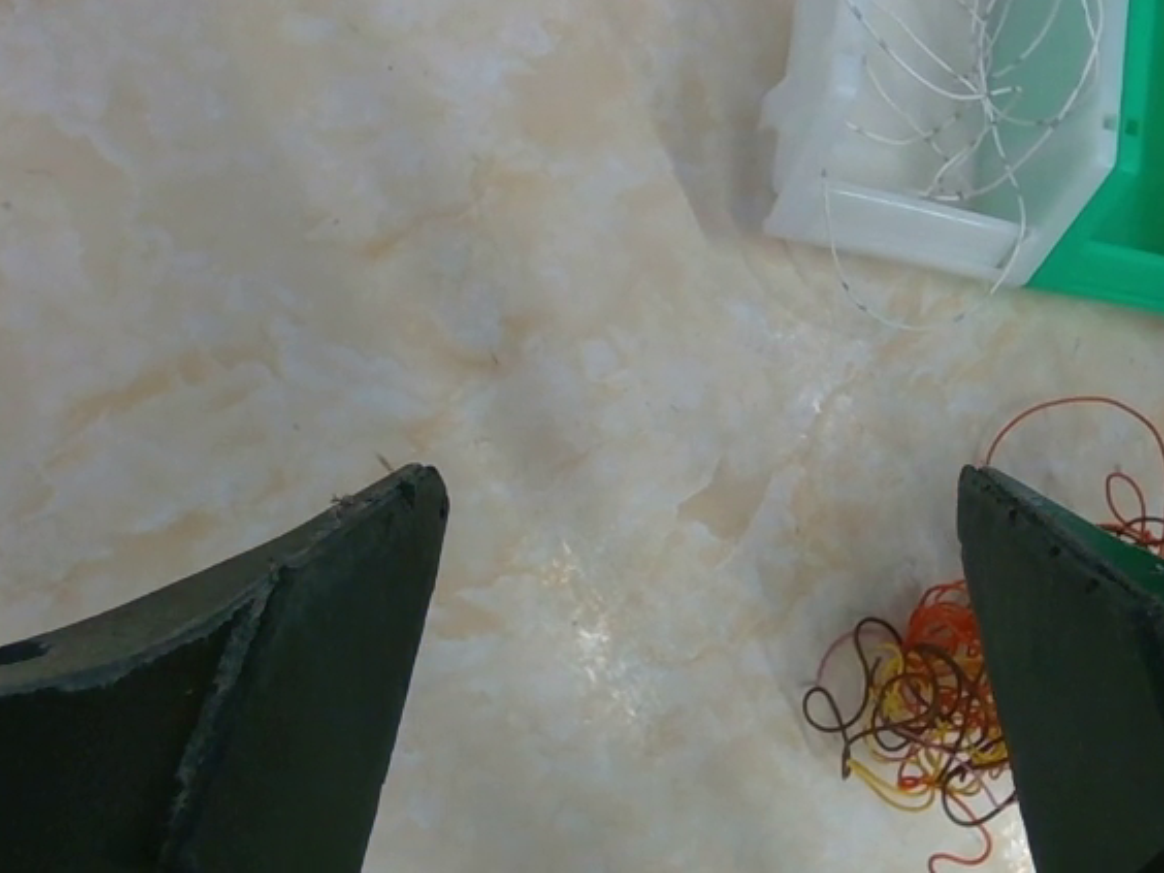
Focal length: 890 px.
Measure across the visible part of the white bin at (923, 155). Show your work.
Physical size ≈ 12.9 cm
Edge pixels: (788, 60), (1122, 88)
Apparent size = sqrt((1122 - 788)^2 + (88 - 60)^2) = 335 px
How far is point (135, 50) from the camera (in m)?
0.313
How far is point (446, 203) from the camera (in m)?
0.342
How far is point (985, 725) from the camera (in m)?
0.374
